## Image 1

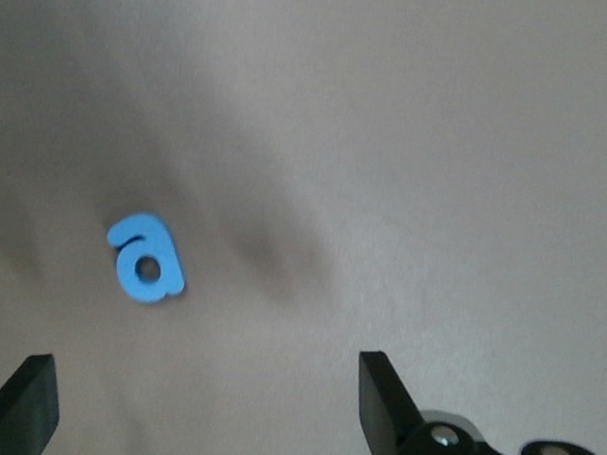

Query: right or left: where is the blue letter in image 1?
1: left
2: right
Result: 1
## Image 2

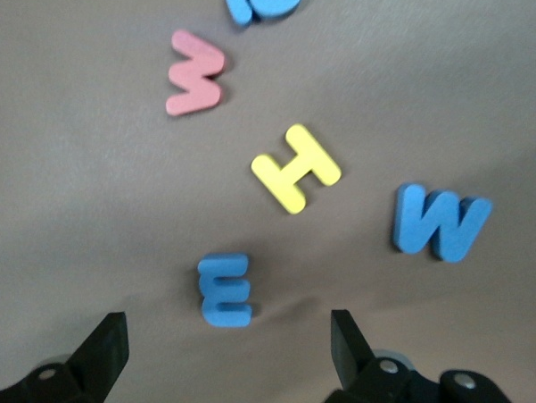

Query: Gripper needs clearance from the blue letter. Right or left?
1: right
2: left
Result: 2
